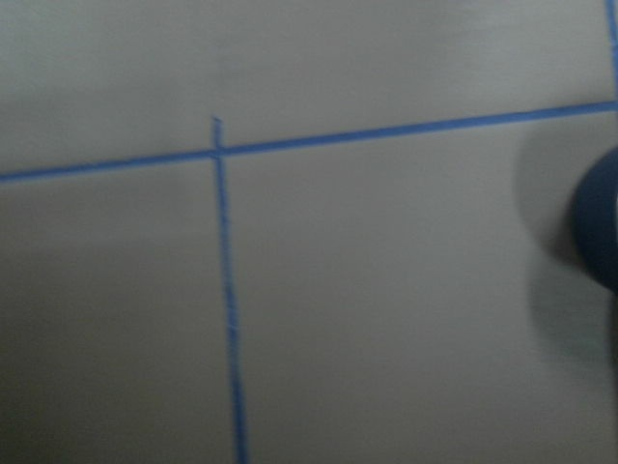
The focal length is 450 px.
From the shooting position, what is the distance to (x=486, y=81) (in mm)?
414

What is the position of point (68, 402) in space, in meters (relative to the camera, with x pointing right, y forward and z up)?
(-0.235, 0.436, -0.164)

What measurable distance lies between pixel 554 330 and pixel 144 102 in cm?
44.1

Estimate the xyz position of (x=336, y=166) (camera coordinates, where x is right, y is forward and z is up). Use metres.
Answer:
(0.025, 0.422, 0.064)

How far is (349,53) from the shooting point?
42.1cm

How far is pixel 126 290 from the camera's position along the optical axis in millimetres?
432

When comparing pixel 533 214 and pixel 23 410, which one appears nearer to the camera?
pixel 533 214

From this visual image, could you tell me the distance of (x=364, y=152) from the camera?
420mm

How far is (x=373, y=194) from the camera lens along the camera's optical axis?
42.0 centimetres

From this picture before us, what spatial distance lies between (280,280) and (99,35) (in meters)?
0.301

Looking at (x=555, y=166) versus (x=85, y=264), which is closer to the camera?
(x=555, y=166)

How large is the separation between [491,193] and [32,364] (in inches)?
18.41

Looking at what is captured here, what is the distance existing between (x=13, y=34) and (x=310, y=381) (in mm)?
454

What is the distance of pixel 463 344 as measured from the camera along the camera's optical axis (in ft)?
1.357

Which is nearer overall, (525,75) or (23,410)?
(525,75)

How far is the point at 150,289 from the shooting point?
0.431 m

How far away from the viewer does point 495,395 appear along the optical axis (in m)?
0.411

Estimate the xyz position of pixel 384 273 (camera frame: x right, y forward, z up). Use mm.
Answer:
(70, 420, -36)

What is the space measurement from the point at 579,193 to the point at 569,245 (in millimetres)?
47

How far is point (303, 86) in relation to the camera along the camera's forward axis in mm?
423

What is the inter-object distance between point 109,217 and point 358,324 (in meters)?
0.260
